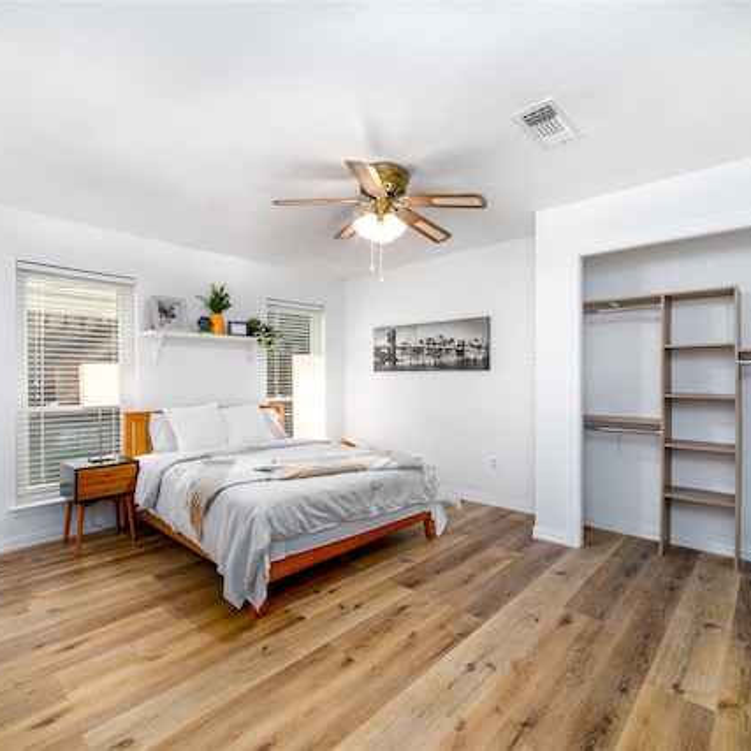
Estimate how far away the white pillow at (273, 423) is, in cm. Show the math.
Endpoints: (267, 408), (281, 439)
Actual size ≈ 35.1 cm
Size in the image = √((281 − 267)² + (439 − 408)²) = 34 px
Focal length ≈ 460 px
Depth = focal length × actual size ÷ size in the image = 460 × 35.1 ÷ 34 = 474.9 cm
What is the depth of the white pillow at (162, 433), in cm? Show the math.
Endpoints: (156, 412), (165, 452)
Actual size ≈ 35.9 cm
Size in the image = √((165 − 156)² + (452 − 412)²) = 41 px
Depth = focal length × actual size ÷ size in the image = 460 × 35.9 ÷ 41 = 402.8 cm
